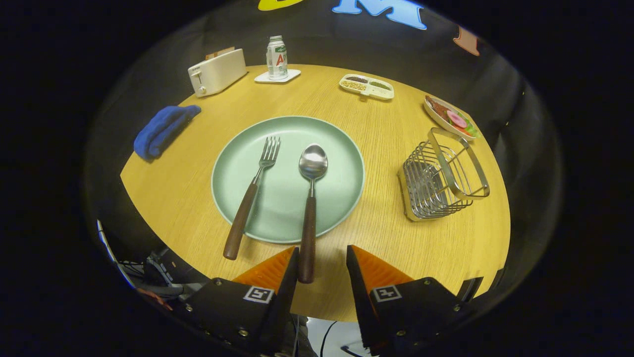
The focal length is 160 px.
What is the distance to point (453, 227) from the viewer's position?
0.18 metres

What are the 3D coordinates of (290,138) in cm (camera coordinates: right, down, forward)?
(-5.2, -8.9, 25.4)

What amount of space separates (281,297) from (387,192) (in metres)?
0.20

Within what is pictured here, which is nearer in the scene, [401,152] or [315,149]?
[315,149]

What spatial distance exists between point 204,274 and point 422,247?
11.82 inches

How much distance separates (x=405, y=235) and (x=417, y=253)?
0.115ft

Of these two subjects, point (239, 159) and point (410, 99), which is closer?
point (239, 159)

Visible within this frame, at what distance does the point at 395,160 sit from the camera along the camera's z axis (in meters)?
0.24

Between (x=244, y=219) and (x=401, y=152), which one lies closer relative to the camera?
(x=244, y=219)

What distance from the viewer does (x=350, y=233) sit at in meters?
0.18

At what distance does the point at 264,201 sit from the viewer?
201mm

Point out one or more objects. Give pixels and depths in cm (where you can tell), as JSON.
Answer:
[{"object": "white toaster", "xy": [217, 72]}, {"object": "blue cloth", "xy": [163, 130]}, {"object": "round wooden table", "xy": [396, 238], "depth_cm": 18.1}, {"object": "wire cutlery holder", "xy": [441, 181]}, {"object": "white coaster", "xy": [292, 75], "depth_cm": 40.2}, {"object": "spoon", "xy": [311, 198], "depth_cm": 18.7}]

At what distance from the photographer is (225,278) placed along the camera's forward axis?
5.76 inches

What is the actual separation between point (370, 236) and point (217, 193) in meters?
0.20

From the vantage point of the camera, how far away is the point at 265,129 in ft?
0.82

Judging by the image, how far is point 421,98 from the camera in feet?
1.32

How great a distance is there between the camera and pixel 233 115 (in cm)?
30.3

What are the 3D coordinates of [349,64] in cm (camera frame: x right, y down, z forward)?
(11.6, -56.4, 47.7)
